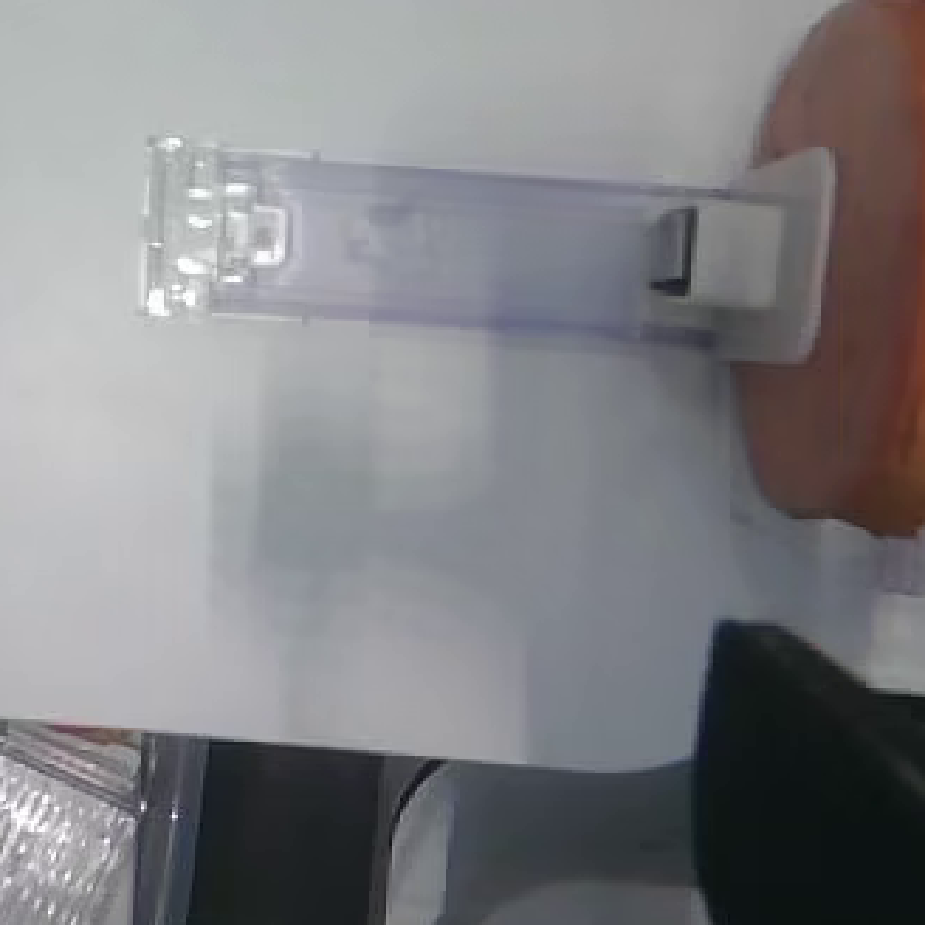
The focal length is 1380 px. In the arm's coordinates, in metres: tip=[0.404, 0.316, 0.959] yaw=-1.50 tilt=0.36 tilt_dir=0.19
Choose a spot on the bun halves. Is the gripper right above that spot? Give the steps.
Bun halves: pixel (901, 280)
Where the gripper would land: (318, 464)
Offset right in the image ≈ 0.091 m
Offset up in the image ≈ 0.037 m
Image right, in the arm's axes = (cos(yaw), sin(yaw)) = (cos(-1.50), sin(-1.50)) = (0.071, -0.997)
Image up, in the arm's axes = (-sin(yaw), cos(yaw)) = (0.997, 0.071)
Move = offset right × image right + offset up × image up = 0.091 × (0.071, -0.997) + 0.037 × (0.997, 0.071) = (0.043, -0.088) m
New position = tip + move = (0.404, 0.316) + (0.043, -0.088) = (0.447, 0.228) m
Length of the move = √(0.043² + (-0.088)²) = 0.098 m
Lined up (within 0.02 m)? 0.098 ≥ 0.02, so no
